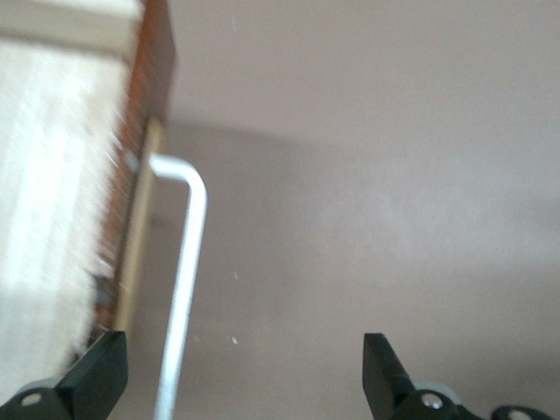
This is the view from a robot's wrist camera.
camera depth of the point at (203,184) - 36cm.
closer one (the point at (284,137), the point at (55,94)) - The point at (55,94).
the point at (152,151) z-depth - 21cm.
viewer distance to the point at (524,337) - 37cm.
